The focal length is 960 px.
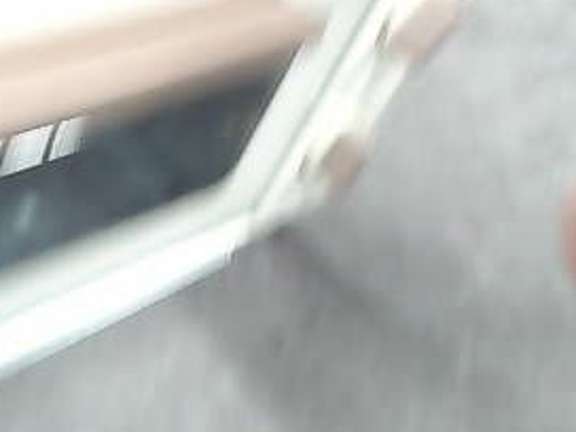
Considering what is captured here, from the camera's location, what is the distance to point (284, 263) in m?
0.507

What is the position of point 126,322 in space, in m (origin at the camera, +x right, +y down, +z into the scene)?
(-0.074, 0.049, 0.435)

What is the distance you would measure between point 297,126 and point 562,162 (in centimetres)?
33.9

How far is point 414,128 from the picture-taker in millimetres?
651

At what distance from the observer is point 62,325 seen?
390mm

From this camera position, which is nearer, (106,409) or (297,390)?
(106,409)

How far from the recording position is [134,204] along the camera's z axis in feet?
1.200

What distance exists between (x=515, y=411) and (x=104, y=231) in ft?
0.828

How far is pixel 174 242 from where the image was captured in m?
0.416

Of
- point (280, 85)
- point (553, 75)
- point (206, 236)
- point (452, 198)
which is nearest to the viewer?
point (280, 85)

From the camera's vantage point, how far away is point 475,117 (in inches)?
27.22

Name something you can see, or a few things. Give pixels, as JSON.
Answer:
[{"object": "oven", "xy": [18, 219]}]

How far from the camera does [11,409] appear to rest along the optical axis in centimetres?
38.0

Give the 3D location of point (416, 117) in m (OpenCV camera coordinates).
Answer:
(0.086, -0.066, 0.659)

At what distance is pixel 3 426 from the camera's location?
1.224 ft

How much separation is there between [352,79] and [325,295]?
0.131 meters

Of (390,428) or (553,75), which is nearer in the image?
(390,428)

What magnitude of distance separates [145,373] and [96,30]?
212 millimetres
